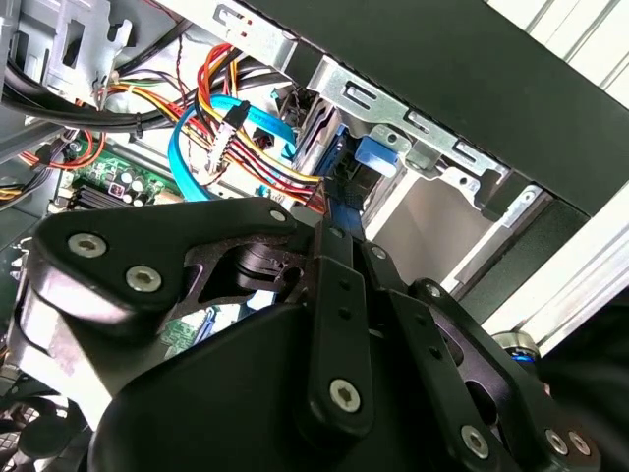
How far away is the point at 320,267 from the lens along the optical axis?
0.10 metres

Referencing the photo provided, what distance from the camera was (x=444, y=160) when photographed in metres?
0.16

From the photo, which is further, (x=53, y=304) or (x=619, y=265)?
(x=619, y=265)

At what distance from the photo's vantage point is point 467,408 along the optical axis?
73mm

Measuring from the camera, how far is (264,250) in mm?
109

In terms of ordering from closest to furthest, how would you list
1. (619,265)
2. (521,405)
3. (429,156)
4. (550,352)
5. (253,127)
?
(521,405) → (429,156) → (253,127) → (619,265) → (550,352)

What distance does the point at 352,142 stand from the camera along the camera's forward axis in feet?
0.54

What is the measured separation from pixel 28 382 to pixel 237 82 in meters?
0.34

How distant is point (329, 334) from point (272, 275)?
0.04 metres

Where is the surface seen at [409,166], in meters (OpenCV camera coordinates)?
(0.040, -0.028, 0.161)

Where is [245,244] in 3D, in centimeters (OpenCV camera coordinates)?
(-1.8, 0.3, 10.6)

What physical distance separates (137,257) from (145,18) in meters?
0.26

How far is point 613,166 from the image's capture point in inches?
5.63

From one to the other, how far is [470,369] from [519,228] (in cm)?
8.0

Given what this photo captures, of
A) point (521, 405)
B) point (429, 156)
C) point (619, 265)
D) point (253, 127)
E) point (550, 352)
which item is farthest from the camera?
point (550, 352)

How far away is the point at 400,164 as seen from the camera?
0.17 m

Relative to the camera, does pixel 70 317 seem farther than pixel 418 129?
No

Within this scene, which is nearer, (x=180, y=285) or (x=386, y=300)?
(x=180, y=285)

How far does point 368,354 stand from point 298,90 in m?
0.23

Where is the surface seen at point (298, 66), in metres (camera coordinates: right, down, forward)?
(-0.005, -0.057, 0.131)

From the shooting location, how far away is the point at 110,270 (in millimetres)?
68

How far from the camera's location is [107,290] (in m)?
0.06

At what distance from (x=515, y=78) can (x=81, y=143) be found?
0.30m
